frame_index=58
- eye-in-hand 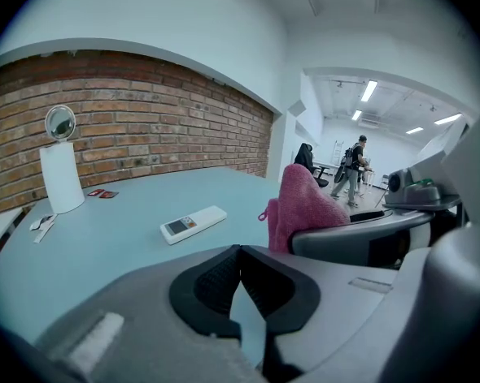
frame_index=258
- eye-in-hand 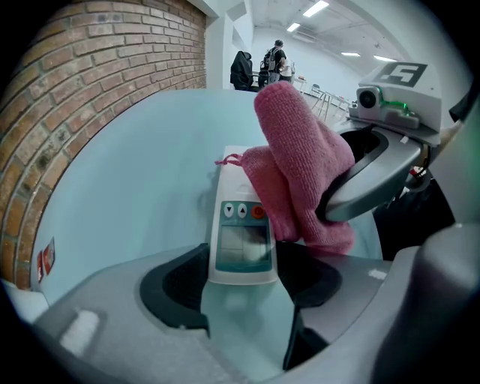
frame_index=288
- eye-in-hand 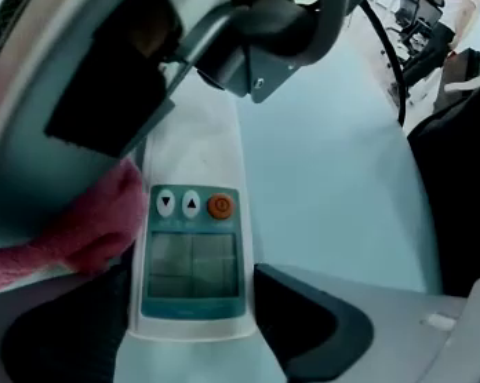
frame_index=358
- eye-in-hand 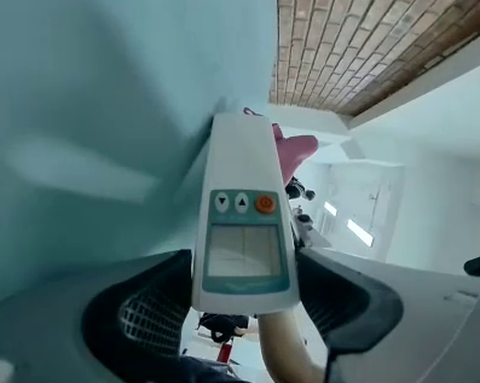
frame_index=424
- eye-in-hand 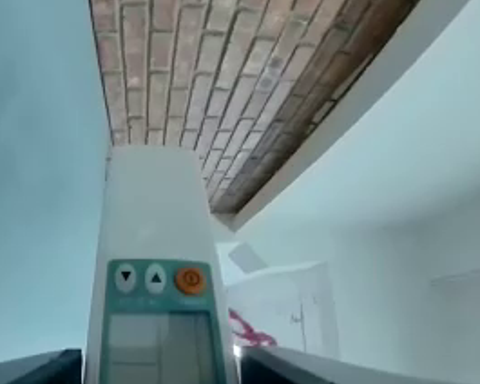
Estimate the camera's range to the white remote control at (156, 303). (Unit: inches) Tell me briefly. Estimated at 3.4 inches.
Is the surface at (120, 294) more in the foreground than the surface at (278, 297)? yes
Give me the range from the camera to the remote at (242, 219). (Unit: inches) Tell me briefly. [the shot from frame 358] 3.9 inches, roughly.
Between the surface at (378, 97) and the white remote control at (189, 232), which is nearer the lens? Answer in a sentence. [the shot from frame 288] The white remote control at (189, 232) is in front.
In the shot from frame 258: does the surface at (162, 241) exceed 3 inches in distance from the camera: yes
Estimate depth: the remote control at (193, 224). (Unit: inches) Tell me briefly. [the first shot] Around 10.1 inches.
